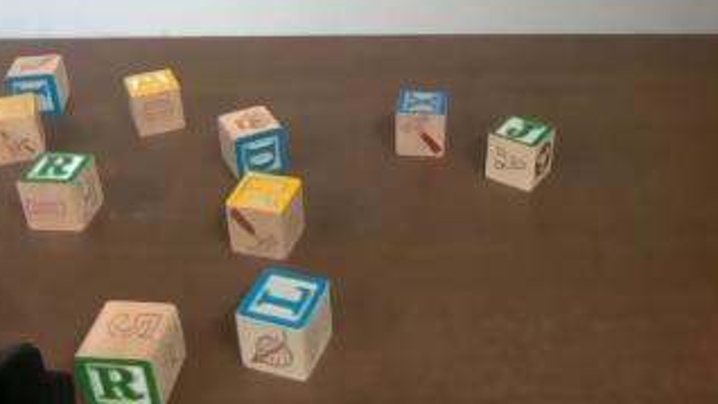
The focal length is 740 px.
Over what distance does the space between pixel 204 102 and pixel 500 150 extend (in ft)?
0.73

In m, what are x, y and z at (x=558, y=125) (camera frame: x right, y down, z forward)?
(0.137, -0.053, 0.490)

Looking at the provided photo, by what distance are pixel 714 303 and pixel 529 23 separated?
336 mm

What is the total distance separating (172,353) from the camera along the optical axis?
315 mm

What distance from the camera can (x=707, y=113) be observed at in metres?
0.50

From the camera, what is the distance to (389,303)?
35.6cm

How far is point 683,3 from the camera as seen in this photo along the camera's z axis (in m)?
0.60

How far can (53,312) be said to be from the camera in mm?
359

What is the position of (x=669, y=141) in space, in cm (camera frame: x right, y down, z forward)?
(20.6, -4.0, 47.1)

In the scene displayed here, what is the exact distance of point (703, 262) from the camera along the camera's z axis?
37.1 cm

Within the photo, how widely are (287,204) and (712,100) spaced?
338 millimetres

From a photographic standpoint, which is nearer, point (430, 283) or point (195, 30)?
point (430, 283)

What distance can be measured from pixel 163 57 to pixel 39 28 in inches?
4.73

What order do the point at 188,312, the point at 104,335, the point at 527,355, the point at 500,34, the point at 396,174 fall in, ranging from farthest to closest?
the point at 500,34, the point at 396,174, the point at 188,312, the point at 527,355, the point at 104,335

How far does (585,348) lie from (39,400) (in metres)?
0.28

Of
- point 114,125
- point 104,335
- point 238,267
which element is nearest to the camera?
point 104,335

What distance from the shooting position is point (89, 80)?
55.9 centimetres

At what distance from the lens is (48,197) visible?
1.305 ft

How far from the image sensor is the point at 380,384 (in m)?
0.32

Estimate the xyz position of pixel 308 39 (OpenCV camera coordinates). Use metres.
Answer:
(-0.042, -0.139, 0.619)

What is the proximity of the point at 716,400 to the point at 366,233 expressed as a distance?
0.610 ft

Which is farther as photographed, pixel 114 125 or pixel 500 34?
pixel 500 34

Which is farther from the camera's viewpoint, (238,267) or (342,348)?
(238,267)
